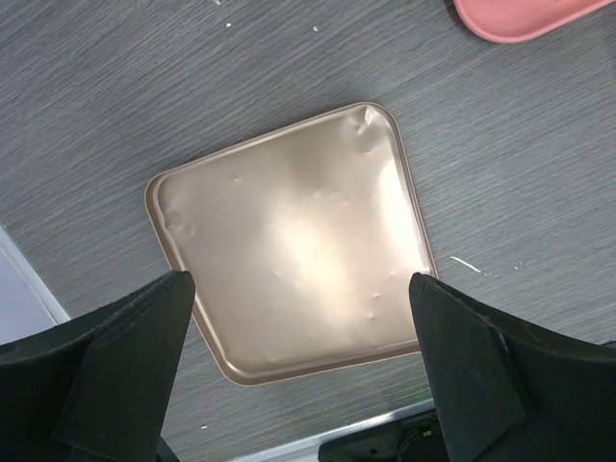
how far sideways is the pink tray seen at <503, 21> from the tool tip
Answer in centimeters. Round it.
12 right
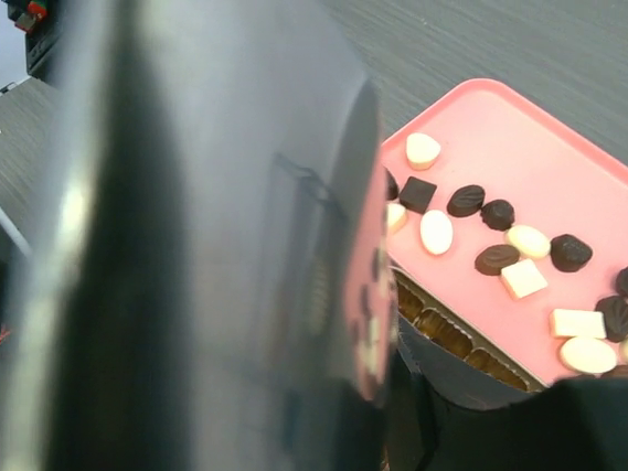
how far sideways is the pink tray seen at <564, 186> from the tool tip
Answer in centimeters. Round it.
22 right
